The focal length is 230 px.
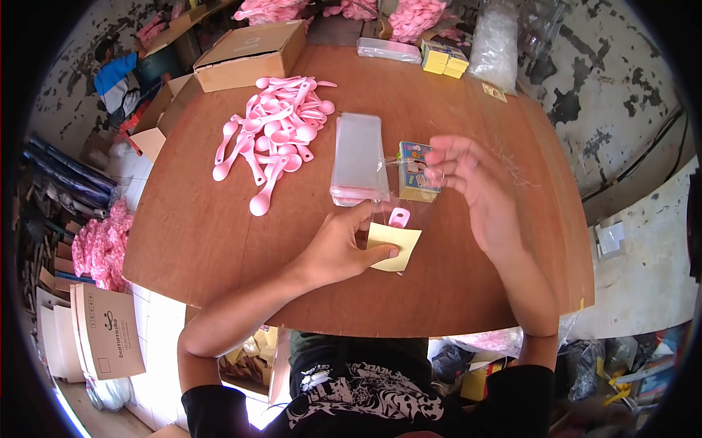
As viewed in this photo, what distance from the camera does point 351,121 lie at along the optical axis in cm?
40.0

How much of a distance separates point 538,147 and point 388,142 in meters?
0.511

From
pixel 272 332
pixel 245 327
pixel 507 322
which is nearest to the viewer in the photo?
pixel 245 327

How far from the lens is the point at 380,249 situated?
0.271 meters

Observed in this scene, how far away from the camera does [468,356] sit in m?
1.010

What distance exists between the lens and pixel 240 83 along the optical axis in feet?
1.459

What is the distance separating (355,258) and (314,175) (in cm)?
19.1

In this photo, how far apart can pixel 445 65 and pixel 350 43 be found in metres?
0.324

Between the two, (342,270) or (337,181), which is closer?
(342,270)

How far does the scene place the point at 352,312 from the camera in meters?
0.312

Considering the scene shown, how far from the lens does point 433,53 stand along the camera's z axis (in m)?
0.483

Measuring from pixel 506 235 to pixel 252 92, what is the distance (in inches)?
23.24

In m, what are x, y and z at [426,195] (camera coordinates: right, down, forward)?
(0.112, -0.050, 0.374)

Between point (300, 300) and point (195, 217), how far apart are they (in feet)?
0.806

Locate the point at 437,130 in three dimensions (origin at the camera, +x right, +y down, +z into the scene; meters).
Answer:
(0.168, -0.209, 0.449)

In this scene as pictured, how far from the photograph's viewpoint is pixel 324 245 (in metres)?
0.249

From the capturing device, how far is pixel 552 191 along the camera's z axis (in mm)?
449

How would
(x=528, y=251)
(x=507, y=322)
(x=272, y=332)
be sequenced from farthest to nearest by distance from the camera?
(x=272, y=332)
(x=528, y=251)
(x=507, y=322)

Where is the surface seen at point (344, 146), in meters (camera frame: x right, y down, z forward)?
(-0.029, -0.139, 0.382)

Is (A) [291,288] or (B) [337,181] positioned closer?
(A) [291,288]

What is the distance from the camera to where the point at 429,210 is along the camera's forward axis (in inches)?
14.88

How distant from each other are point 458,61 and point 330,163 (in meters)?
0.514

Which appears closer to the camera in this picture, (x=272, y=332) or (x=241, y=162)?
(x=241, y=162)
